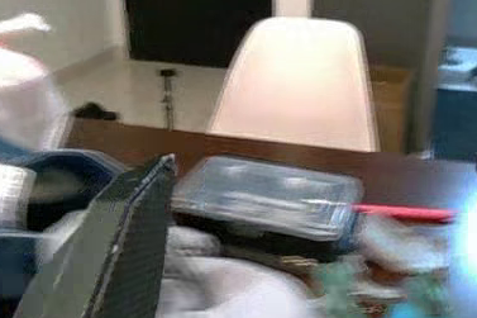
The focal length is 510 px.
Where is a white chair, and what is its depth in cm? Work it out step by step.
Position in the image: (299, 79)
Edge pixels: (227, 72), (371, 88)
Size in pixels = √((371 − 227)² + (88 − 72)²) = 145 px
True size ≈ 29.4 cm
Distance = focal length × true size ÷ size in pixels = 510 × 29.4 ÷ 145 = 103.4 cm
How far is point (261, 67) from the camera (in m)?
1.039
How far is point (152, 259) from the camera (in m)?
0.091
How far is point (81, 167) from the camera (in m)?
0.248
